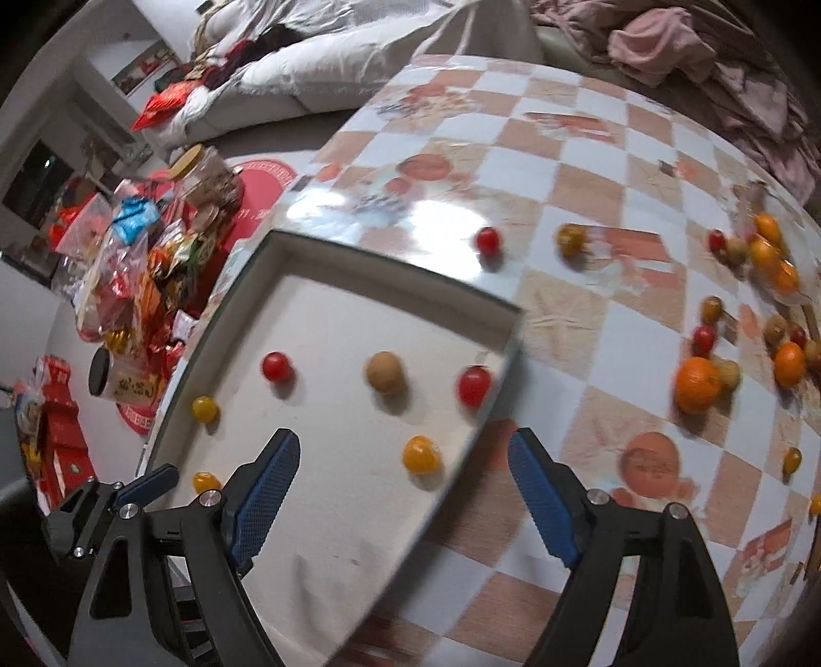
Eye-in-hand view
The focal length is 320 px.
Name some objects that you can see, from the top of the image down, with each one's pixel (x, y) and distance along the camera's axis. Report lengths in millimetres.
- clear plastic jar: [203, 178]; 530 mm
- brown round fruit: [570, 239]; 183 mm
- red cherry tomato: [488, 240]; 200 mm
- red cherry tomato: [276, 367]; 202 mm
- brown round fruit: [385, 372]; 179 mm
- white shallow box: [387, 373]; 178 mm
- red cherry tomato: [473, 384]; 169 mm
- yellow cherry tomato: [204, 409]; 211 mm
- yellow cherry tomato: [201, 482]; 190 mm

